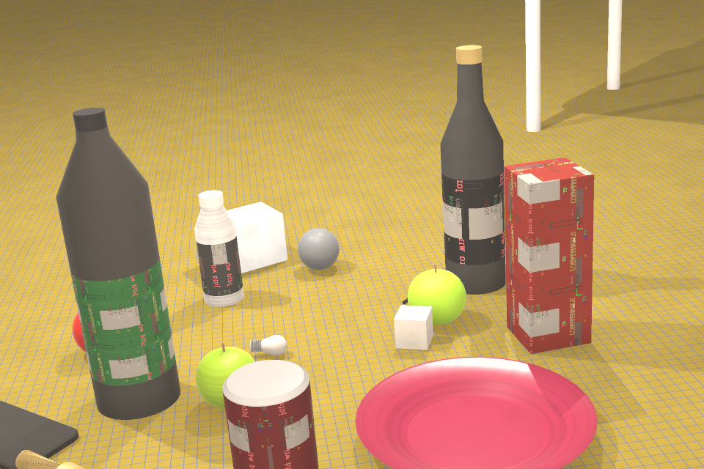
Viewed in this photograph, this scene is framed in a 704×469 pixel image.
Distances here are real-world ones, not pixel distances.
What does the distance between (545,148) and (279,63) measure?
1.177m

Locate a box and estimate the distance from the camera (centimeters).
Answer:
[549,253], 100.5 centimeters

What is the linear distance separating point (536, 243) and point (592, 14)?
2343 millimetres

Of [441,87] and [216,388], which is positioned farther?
[441,87]

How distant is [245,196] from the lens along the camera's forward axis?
162.6cm

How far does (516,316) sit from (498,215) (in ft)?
0.501

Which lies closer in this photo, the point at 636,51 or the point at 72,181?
the point at 72,181

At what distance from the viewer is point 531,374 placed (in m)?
0.966

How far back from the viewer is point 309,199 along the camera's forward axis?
1587 mm

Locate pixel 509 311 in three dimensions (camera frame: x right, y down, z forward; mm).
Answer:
(179, 88, 1089)

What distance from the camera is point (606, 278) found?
3.970ft

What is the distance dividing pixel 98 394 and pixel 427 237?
574mm

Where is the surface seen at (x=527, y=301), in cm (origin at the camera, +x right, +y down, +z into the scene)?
(18.8, 7.2, 102.7)

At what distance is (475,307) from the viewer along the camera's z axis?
116.1cm

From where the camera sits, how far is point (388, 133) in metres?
1.943

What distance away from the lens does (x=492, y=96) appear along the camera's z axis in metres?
2.173

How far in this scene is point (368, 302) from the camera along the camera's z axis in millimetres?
1197

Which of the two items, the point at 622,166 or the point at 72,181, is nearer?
the point at 72,181
